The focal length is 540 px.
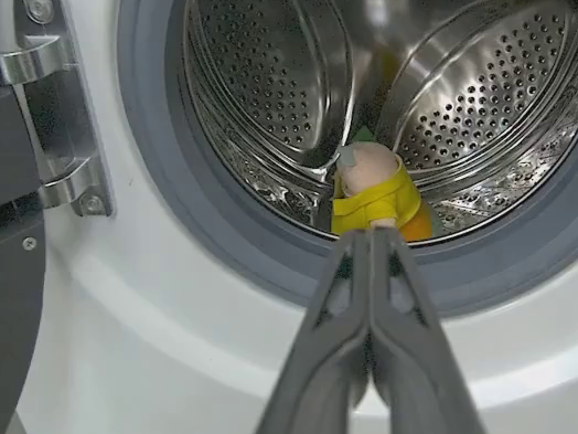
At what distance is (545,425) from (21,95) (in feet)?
1.451

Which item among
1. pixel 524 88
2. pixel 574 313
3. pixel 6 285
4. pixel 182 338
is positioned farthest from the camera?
pixel 524 88

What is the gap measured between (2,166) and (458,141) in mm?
559

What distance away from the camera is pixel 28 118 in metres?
0.349

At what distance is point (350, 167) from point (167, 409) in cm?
27.5

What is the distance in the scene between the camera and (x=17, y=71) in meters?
0.314

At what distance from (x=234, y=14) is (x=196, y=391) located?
0.479 m

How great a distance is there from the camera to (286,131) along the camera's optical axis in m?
0.745

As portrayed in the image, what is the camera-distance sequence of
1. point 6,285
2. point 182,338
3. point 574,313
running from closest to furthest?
point 6,285
point 574,313
point 182,338

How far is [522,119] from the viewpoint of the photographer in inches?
26.71

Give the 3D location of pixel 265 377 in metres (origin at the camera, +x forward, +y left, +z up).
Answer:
(0.440, 0.019, -0.129)

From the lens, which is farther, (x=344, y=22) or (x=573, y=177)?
(x=344, y=22)

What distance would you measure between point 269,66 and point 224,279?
0.395 meters

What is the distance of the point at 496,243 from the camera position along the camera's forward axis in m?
0.410

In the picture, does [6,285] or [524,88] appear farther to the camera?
[524,88]

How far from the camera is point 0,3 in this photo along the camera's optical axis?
32.7 centimetres

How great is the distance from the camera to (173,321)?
1.411ft

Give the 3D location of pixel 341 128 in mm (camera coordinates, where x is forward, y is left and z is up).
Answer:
(733, -70, 120)

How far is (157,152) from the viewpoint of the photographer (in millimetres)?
363

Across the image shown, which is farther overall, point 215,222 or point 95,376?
point 95,376

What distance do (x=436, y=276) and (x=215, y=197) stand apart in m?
0.176

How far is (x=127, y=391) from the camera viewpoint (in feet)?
1.474

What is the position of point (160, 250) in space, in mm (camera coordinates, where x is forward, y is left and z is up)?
(403, 90, -24)
